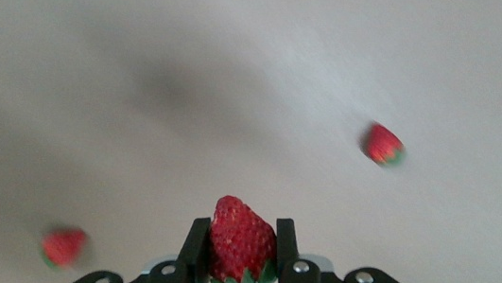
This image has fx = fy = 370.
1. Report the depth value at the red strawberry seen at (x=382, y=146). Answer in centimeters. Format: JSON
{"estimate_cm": 33.1}
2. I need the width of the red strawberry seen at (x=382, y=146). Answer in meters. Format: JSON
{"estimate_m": 0.040}
